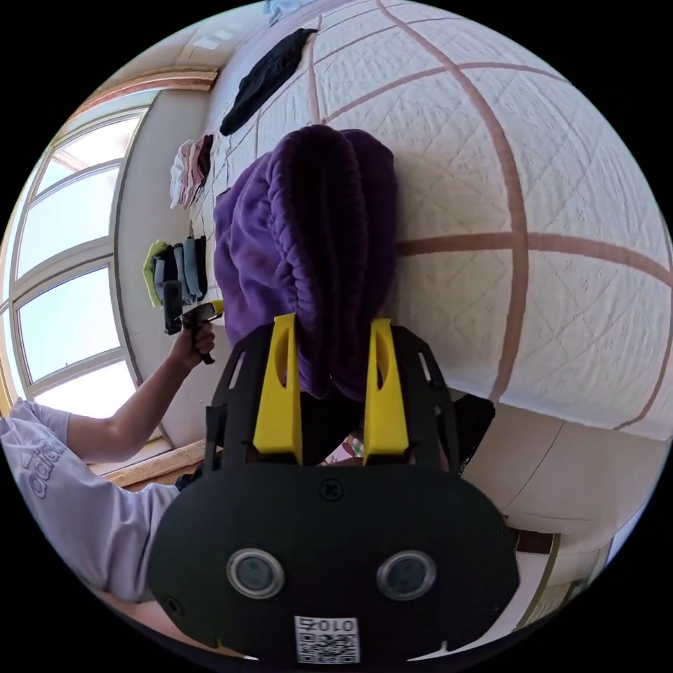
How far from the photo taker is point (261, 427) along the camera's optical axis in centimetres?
6.5

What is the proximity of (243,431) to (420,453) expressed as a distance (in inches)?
2.51

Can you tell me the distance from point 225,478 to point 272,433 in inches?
0.90

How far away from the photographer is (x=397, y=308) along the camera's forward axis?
0.571 ft

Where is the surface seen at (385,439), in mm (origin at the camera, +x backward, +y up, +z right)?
(-63, -33, 17)

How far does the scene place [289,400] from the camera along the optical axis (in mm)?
73

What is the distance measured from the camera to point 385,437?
6.3cm

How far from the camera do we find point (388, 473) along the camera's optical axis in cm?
4.8

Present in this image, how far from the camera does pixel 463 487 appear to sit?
1.68 inches

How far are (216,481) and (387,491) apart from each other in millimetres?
50

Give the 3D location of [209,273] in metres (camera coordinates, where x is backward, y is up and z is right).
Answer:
(-0.639, 0.277, -0.498)

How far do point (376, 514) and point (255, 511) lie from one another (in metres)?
0.032

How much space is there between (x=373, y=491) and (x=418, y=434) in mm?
29

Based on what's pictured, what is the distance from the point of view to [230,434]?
0.202ft

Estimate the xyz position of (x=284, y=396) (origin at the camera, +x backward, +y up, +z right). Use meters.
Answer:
(-0.075, -0.021, -0.021)

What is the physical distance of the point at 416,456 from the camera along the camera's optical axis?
0.190 feet

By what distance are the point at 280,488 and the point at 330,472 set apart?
15 millimetres

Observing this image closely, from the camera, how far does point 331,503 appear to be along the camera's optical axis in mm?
42
